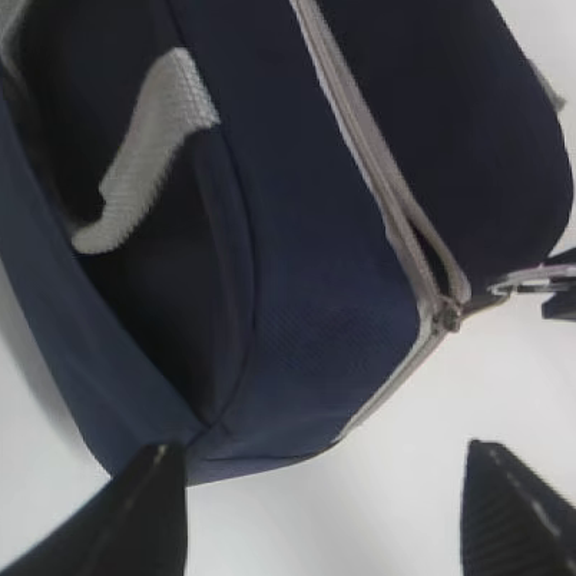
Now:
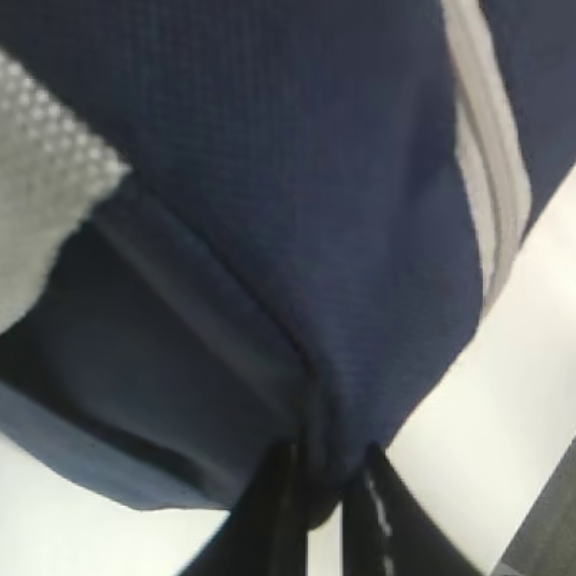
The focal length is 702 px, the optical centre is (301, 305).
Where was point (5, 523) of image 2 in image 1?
[68, 481]
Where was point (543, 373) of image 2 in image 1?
hidden
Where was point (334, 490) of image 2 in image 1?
on the gripper
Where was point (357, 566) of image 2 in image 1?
on the gripper
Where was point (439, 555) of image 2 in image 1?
on the gripper
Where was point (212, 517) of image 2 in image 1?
[218, 520]
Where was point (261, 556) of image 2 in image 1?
on the gripper
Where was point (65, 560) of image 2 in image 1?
hidden
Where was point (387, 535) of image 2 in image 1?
on the gripper
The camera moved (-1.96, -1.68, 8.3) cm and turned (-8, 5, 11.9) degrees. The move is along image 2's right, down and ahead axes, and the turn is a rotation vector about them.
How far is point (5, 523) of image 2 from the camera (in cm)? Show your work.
Same point in image 1: (68, 481)
Lens distortion: small
Without the rotation = (68, 481) rotated by (8, -5, -11.9) degrees = (38, 434)
Shift in y = 434 − 523 = -89 px
Pixels from centre = 434 − 305 = 129 px
Depth = (focal length × move down − pixels from centre × move ahead) / shift = (702 × (-1.68) − 129 × 8.3) / (-89) = (-1179.36 − 1070.7) / (-89) = -2250.06 / (-89) = 25.3 cm
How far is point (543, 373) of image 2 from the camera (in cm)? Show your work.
Same point in image 1: hidden, so can't triangulate
Depth ≈ 36.2 cm
